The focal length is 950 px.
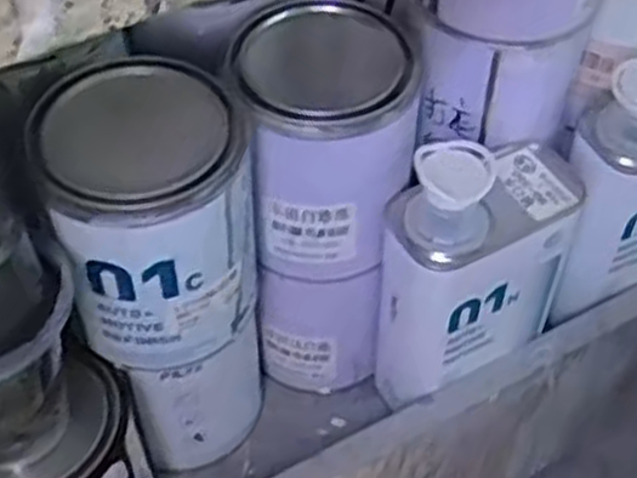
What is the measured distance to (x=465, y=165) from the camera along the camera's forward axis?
49.2cm

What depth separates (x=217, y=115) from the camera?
0.45 meters

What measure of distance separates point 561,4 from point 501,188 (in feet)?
0.36

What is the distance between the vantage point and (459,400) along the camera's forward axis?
59.3 cm

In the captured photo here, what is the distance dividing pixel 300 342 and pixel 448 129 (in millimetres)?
176

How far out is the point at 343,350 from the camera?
0.65m

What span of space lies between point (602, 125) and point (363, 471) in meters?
0.26

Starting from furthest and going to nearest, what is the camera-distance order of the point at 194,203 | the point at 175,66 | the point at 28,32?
1. the point at 175,66
2. the point at 194,203
3. the point at 28,32

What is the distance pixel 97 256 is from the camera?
0.44m

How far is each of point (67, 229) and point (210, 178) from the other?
6.8 centimetres

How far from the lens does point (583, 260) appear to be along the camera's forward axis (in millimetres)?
609

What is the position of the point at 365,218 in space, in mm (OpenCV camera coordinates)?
(27, -11, 541)

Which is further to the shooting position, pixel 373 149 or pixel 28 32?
pixel 373 149

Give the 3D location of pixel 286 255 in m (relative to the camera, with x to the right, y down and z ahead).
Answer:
(-0.018, 0.009, 0.549)

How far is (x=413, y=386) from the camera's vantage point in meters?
0.63

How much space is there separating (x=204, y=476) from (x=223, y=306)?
0.537 ft

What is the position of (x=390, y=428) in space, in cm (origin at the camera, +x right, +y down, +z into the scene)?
(4.5, 11.9, 59.5)

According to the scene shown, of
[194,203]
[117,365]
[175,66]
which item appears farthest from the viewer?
[117,365]

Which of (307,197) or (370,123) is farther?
(307,197)

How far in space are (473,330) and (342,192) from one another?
120 millimetres

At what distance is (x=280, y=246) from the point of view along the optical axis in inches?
21.40

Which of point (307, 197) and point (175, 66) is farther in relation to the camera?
point (307, 197)

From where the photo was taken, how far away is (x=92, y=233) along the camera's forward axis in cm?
42.9
